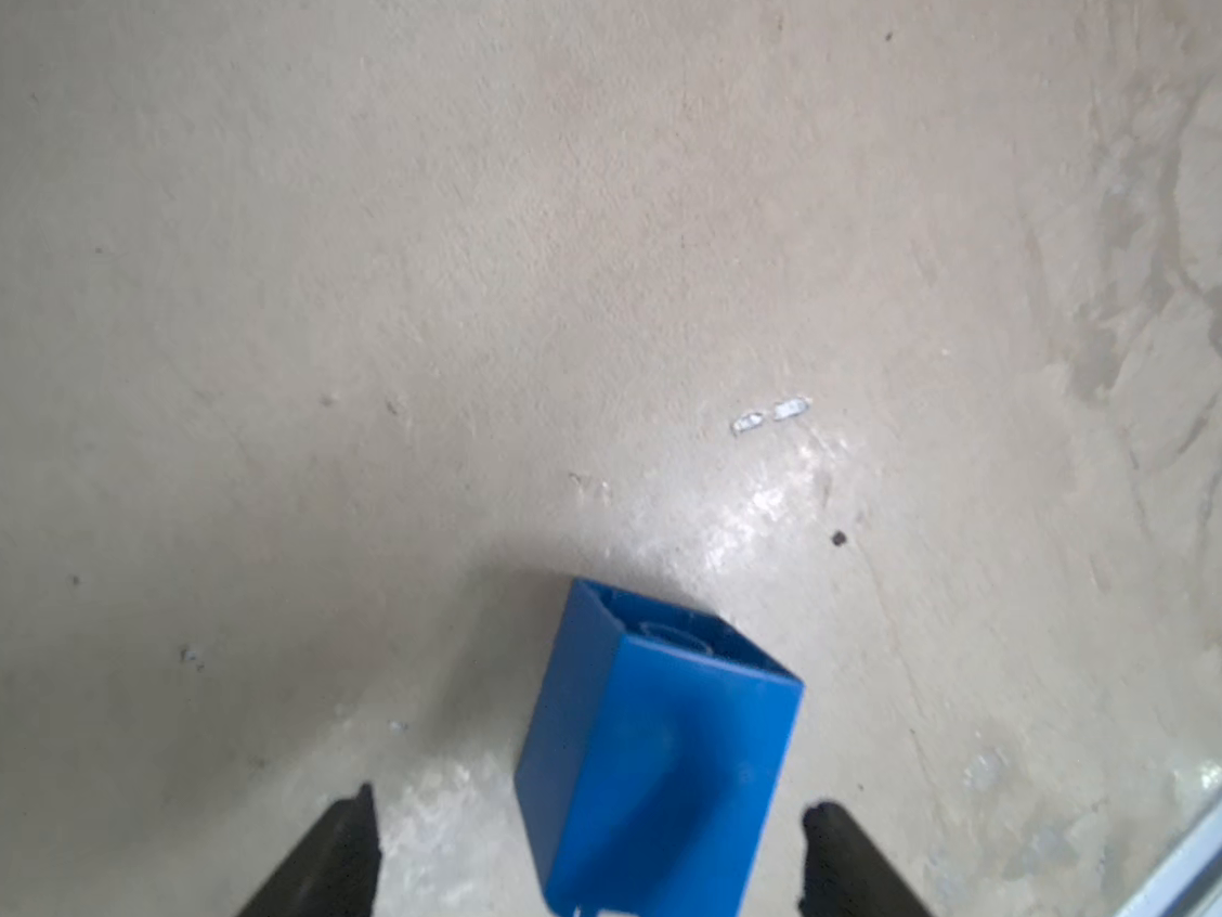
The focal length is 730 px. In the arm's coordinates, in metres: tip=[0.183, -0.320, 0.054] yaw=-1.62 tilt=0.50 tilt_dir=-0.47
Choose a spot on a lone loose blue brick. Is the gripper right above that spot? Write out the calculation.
Lone loose blue brick: at (659, 759)
Where the gripper would land: (567, 799)
Offset right in the picture ≈ 0.014 m
Offset up in the picture ≈ 0.005 m
Picture right, in the arm's axes = (cos(yaw), sin(yaw)) = (cos(-1.62), sin(-1.62)) = (-0.049, -0.999)
Picture up, in the arm's axes = (-sin(yaw), cos(yaw)) = (0.999, -0.049)
Move = offset right · picture right + offset up · picture up = 0.014 · (-0.049, -0.999) + 0.005 · (0.999, -0.049) = (0.004, -0.014) m
Goal = tip + move = (0.183, -0.320) + (0.004, -0.014) = (0.187, -0.334) m
Distance to move = √(0.004² + (-0.014)²) = 0.015 m
Lined up (within 0.02 m)? 0.015 < 0.02, so yes
